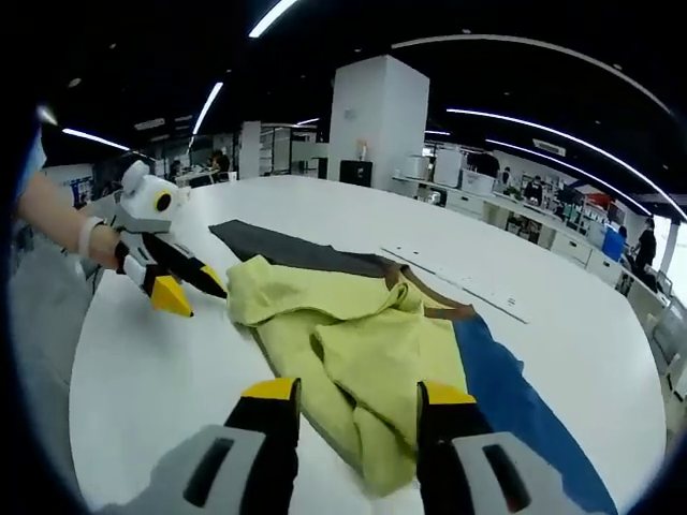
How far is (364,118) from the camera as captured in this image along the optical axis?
241.0cm

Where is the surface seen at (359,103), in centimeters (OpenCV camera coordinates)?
(4.0, -228.8, 236.7)

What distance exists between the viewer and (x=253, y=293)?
0.216 m

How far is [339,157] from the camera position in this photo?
9.474 ft

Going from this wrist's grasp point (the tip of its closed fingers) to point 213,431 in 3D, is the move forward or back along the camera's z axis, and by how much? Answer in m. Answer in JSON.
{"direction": "back", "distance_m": 0.076}

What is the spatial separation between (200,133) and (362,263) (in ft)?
22.314

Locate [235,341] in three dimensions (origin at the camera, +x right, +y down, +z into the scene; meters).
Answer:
(-0.121, 0.066, 0.199)

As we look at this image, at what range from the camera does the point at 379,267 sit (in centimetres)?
34.7

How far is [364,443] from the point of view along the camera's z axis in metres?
0.108

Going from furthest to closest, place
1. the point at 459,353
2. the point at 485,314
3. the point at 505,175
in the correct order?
the point at 505,175 → the point at 485,314 → the point at 459,353

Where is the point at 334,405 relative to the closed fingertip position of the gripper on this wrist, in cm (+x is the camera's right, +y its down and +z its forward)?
(-2.7, 3.8, 1.7)

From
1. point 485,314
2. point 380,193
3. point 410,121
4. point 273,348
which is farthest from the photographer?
point 410,121

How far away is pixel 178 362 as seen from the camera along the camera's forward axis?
6.27 inches

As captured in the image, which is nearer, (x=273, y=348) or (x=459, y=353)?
(x=273, y=348)

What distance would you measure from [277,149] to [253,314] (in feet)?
22.299

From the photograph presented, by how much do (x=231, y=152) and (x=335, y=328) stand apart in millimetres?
6697

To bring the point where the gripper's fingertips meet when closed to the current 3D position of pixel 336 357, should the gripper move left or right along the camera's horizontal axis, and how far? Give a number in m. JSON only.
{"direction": "left", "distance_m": 0.027}

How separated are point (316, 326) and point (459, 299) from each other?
21.3 cm

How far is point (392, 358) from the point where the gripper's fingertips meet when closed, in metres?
0.046

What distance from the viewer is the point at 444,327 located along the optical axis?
0.241 meters

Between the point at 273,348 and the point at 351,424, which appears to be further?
the point at 273,348

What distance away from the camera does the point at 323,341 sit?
18.6 cm

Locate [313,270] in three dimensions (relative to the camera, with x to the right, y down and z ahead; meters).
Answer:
(-0.062, -0.007, 0.333)

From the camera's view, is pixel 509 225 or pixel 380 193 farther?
pixel 509 225

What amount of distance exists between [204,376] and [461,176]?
2.509m

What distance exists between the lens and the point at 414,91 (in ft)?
7.655

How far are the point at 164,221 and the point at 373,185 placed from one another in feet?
8.887
